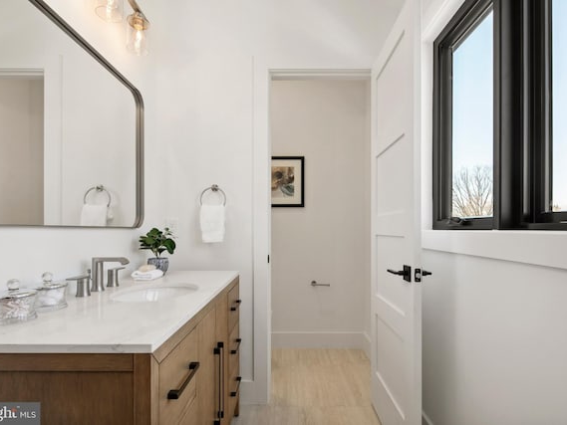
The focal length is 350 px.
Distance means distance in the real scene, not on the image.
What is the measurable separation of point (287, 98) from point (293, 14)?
102 centimetres

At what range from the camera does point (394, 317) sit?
1.65m

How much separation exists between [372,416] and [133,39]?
245 centimetres

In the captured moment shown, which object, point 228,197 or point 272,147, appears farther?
point 272,147

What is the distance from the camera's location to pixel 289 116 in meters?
3.17

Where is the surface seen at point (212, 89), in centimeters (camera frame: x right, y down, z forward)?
(-44, -78, 218)

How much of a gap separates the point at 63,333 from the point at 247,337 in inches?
57.8

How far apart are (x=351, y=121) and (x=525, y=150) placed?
2030 mm

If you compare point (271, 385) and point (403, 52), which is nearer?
point (403, 52)

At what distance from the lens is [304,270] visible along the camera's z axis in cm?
316

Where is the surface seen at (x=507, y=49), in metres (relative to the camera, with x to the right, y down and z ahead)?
(0.81, -0.59, 1.24)

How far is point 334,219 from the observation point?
314cm

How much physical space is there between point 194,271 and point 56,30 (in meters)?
1.32

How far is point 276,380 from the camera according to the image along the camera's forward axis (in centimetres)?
246

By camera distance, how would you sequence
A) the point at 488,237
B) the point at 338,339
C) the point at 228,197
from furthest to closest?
the point at 338,339, the point at 228,197, the point at 488,237

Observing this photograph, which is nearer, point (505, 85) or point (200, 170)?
point (505, 85)

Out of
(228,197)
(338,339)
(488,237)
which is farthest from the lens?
(338,339)

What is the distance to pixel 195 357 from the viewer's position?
3.65 feet

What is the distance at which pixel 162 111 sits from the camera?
2.18 meters

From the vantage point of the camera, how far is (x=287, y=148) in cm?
317

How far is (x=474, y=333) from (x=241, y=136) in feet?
5.31

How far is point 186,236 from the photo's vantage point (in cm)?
219

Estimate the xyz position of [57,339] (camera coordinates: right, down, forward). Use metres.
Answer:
(-0.51, 0.29, 0.79)
